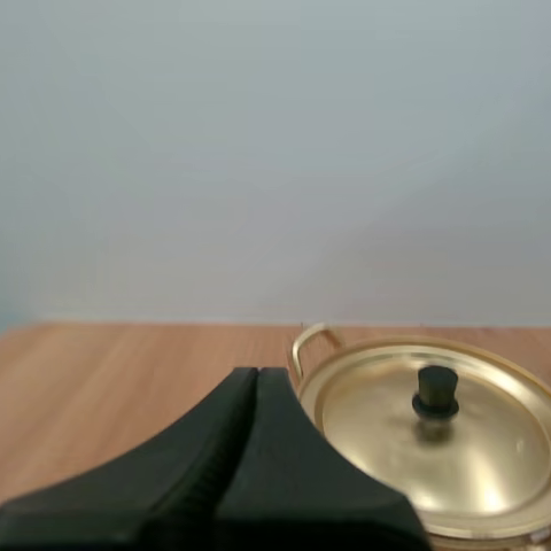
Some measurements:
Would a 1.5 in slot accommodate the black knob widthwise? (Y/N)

Y

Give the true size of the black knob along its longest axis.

The longest side of the black knob is approximately 1.2 in.

